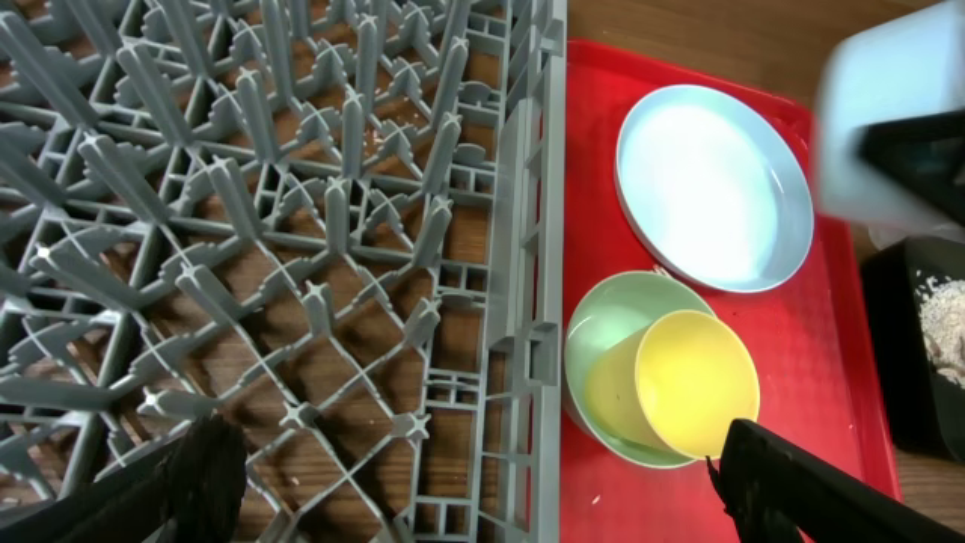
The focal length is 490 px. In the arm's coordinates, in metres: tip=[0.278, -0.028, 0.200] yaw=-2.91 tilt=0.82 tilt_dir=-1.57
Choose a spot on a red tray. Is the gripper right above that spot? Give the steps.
Red tray: pixel (799, 325)
Going straight down, the gripper lands at: (393, 443)
Gap right in the picture: about 0.320 m
Gap up in the picture: about 0.093 m
Picture right, in the arm's axes = (cos(yaw), sin(yaw)) = (cos(-2.91), sin(-2.91)) = (-0.973, -0.230)
Picture up, in the arm's axes = (-sin(yaw), cos(yaw)) = (0.230, -0.973)
Move = gap right * picture right + gap up * picture up = 0.320 * (-0.973, -0.230) + 0.093 * (0.230, -0.973) = (-0.290, -0.164) m
New position = tip + move = (0.278, -0.028) + (-0.290, -0.164) = (-0.012, -0.192) m
Length of the move = sqrt((-0.290)^2 + (-0.164)^2) = 0.333 m
Lined up (within 0.02 m)? 0.333 >= 0.02, so no
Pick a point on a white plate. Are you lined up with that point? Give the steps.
White plate: pixel (712, 183)
Going straight down, the gripper lands at: (393, 443)
Gap right in the picture: about 0.252 m
Gap up in the picture: about 0.210 m
Picture right, in the arm's axes = (cos(yaw), sin(yaw)) = (cos(-2.91), sin(-2.91)) = (-0.973, -0.230)
Picture up, in the arm's axes = (-sin(yaw), cos(yaw)) = (0.230, -0.973)
Move = gap right * picture right + gap up * picture up = 0.252 * (-0.973, -0.230) + 0.210 * (0.230, -0.973) = (-0.197, -0.262) m
New position = tip + move = (0.278, -0.028) + (-0.197, -0.262) = (0.081, -0.290) m
Length of the move = sqrt((-0.197)^2 + (-0.262)^2) = 0.328 m
Lined up (within 0.02 m)? 0.328 >= 0.02, so no
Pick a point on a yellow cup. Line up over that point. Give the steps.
Yellow cup: pixel (671, 382)
Going straight down, the gripper lands at: (393, 443)
Gap right in the picture: about 0.168 m
Gap up in the picture: about 0.038 m
Picture right, in the arm's axes = (cos(yaw), sin(yaw)) = (cos(-2.91), sin(-2.91)) = (-0.973, -0.230)
Picture up, in the arm's axes = (-sin(yaw), cos(yaw)) = (0.230, -0.973)
Move = gap right * picture right + gap up * picture up = 0.168 * (-0.973, -0.230) + 0.038 * (0.230, -0.973) = (-0.155, -0.076) m
New position = tip + move = (0.278, -0.028) + (-0.155, -0.076) = (0.123, -0.104) m
Length of the move = sqrt((-0.155)^2 + (-0.076)^2) = 0.173 m
Already lined up (within 0.02 m)? 0.173 >= 0.02, so no
